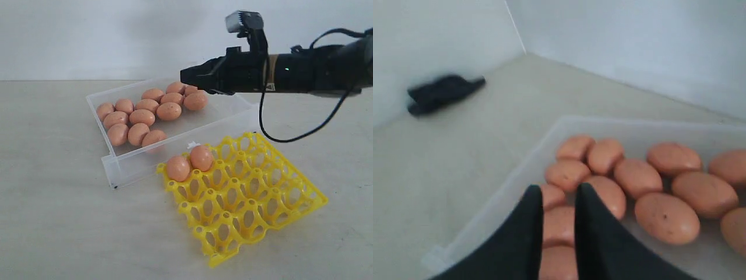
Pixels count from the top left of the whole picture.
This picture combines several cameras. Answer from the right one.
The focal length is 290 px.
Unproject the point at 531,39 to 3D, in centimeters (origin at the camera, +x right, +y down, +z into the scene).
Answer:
(-7.6, -25.0, 81.7)

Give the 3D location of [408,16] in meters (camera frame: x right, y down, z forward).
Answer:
(-0.367, -0.272, 0.708)

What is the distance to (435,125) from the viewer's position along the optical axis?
2.152ft

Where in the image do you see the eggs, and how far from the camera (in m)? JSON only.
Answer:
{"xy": [667, 216], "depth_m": 0.250}

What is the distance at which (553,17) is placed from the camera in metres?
0.647

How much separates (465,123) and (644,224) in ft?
1.540

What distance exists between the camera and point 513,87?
2.280 feet

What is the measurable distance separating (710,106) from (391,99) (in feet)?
2.476

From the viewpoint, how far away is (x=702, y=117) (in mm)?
400

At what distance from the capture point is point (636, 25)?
44.7cm

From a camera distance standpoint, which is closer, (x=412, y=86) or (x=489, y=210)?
(x=489, y=210)

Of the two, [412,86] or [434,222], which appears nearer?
[434,222]

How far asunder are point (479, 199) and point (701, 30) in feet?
1.206

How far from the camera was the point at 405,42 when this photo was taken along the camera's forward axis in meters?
0.730

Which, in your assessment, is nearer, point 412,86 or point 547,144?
point 547,144

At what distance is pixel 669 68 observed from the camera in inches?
17.30

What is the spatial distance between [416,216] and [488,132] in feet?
0.635

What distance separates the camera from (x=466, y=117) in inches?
25.16
